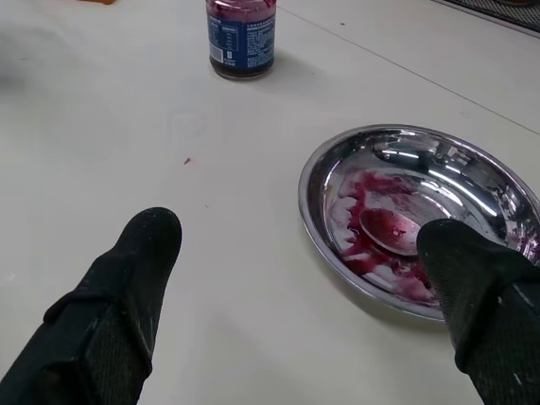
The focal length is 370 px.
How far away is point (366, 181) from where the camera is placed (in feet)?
0.832

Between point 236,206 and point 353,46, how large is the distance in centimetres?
24.1

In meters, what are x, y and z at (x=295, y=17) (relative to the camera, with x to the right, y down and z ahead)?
(0.028, -0.205, 0.418)

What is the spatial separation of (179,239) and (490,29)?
0.466 metres

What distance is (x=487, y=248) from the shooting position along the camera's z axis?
0.079 meters

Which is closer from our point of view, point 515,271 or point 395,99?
point 515,271

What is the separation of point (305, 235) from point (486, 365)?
0.503ft

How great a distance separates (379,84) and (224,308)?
25.1cm

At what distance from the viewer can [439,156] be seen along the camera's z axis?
258 mm

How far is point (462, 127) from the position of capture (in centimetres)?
30.3

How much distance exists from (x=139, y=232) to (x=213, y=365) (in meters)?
0.110

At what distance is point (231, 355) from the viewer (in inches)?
6.94

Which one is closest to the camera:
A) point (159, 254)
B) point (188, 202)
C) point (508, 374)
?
point (508, 374)

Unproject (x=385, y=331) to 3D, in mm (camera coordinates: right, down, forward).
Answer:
(58, 65, 187)

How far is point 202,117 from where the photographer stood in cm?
29.3

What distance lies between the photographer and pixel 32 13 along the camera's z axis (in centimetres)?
39.7

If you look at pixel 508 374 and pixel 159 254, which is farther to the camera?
pixel 159 254

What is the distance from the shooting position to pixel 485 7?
1.485 ft

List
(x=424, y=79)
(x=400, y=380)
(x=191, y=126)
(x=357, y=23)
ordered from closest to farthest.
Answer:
(x=400, y=380)
(x=191, y=126)
(x=424, y=79)
(x=357, y=23)

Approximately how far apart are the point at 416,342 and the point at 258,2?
261 millimetres

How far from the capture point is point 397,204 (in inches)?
9.59

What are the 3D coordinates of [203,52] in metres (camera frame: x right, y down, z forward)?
(-0.063, -0.143, 0.357)

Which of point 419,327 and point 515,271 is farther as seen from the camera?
point 419,327
